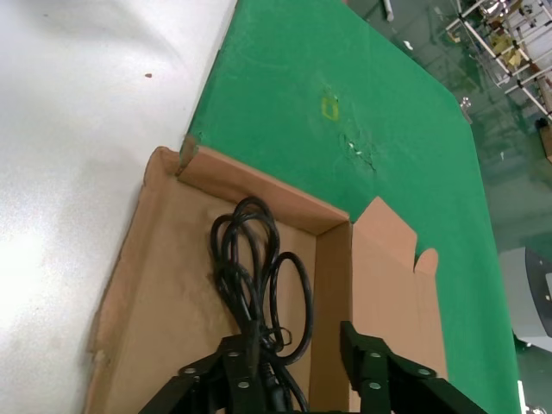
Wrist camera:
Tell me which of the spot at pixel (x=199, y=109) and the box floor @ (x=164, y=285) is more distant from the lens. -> spot at pixel (x=199, y=109)
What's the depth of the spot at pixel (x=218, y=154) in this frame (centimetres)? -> 28.5
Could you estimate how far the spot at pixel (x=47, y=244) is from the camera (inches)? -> 9.7
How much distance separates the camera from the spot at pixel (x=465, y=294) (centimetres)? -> 52.5
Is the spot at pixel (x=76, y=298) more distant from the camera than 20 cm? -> yes
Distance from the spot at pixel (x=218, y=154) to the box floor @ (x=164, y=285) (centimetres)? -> 11.7
